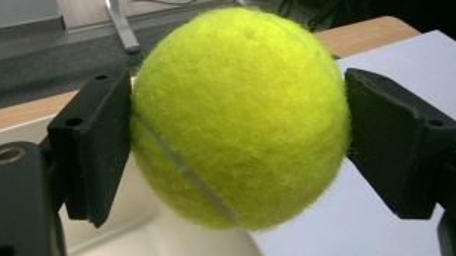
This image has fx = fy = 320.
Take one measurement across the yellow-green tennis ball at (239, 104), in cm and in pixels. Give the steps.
True span ≈ 5.2 cm
Edge pixels: (239, 9), (239, 227)
Span in pixels = 227 − 9 = 218 px
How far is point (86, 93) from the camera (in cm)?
8.6
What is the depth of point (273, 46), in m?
0.070
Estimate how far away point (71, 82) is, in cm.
141.3
